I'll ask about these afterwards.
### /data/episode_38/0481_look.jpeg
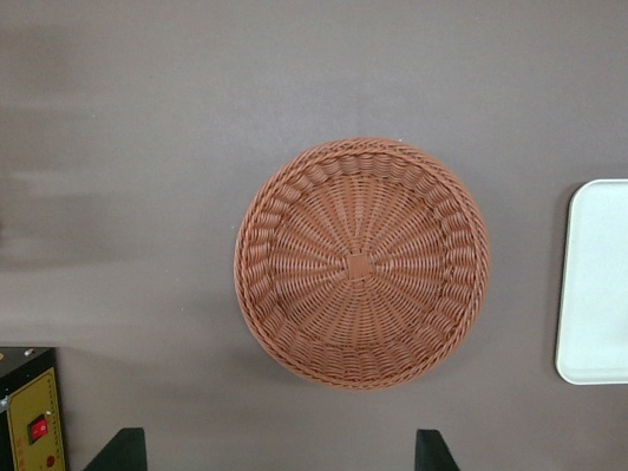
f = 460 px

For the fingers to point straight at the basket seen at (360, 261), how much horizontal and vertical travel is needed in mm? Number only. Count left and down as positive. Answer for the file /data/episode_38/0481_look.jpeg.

(-66, -19)

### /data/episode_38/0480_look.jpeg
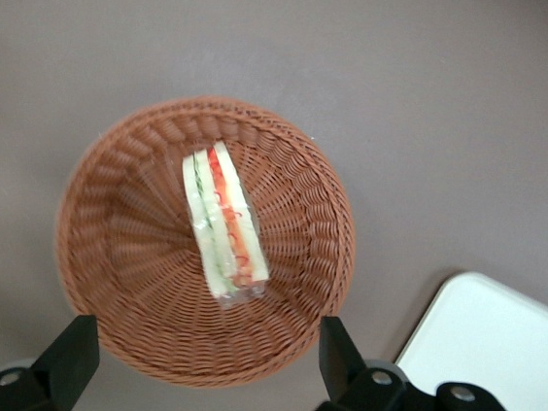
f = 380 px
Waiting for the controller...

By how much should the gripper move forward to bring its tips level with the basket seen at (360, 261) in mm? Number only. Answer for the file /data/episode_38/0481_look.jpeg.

409

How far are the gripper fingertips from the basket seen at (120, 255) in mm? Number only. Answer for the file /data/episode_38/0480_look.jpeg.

274

